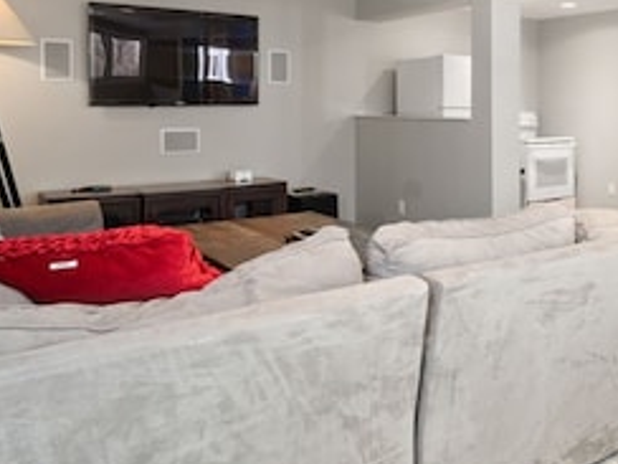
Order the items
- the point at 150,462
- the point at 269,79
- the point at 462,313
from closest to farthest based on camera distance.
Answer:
the point at 150,462 → the point at 462,313 → the point at 269,79

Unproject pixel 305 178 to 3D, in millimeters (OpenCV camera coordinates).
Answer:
(2, -478, 6020)

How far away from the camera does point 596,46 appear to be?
266 inches

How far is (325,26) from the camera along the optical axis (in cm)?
587

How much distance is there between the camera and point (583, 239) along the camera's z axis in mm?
2300

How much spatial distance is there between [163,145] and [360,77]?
1834 millimetres

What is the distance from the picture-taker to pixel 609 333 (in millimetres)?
2169

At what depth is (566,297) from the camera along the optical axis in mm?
2037

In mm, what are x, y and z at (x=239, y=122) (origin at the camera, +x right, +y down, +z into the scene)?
(-524, -896, 5645)

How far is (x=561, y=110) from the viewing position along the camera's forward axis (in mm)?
7245

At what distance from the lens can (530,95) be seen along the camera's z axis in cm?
749

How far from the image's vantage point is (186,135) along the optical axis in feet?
17.9

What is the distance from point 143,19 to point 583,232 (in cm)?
386

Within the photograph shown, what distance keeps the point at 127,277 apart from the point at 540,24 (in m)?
6.62

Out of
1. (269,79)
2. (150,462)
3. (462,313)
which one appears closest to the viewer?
(150,462)

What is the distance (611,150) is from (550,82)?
1129 millimetres

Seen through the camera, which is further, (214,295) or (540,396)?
(540,396)

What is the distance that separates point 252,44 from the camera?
5528mm

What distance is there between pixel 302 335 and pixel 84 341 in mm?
442

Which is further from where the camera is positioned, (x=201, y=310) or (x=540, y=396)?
(x=540, y=396)

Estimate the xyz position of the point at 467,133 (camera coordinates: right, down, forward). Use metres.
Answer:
(1.18, -0.72, 4.91)

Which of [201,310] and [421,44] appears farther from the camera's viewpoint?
[421,44]

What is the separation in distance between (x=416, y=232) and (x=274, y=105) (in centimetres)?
388
